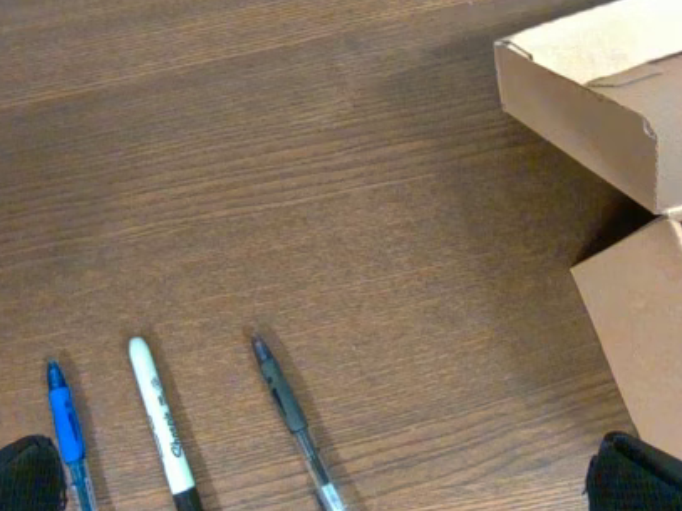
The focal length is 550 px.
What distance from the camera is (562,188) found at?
1.028 feet

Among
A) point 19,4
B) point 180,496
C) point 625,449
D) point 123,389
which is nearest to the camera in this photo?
point 625,449

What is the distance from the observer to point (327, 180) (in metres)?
0.32

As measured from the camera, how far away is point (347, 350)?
0.30m

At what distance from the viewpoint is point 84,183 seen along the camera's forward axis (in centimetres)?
33.2

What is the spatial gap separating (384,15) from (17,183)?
25.1cm

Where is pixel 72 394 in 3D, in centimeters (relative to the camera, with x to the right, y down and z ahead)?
(-15.2, 7.9, 30.3)

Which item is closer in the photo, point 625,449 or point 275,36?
point 625,449

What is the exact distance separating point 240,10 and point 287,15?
0.03 m

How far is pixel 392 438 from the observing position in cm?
28.8

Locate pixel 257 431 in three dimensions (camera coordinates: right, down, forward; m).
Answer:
(-0.046, 0.096, 0.293)

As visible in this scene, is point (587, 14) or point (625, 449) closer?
point (625, 449)

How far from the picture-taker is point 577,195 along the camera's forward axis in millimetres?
312

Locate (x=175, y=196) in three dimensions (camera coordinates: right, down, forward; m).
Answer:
(-0.099, -0.035, 0.326)

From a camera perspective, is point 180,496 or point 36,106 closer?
point 180,496

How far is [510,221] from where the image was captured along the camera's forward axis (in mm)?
311

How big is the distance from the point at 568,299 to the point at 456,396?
0.08m

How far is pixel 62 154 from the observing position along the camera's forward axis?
337mm

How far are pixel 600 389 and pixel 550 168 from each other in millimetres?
126

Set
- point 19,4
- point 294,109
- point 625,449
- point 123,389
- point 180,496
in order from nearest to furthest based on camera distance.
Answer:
point 625,449 < point 180,496 < point 123,389 < point 294,109 < point 19,4

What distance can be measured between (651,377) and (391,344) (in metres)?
0.13

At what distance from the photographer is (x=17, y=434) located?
30.0cm
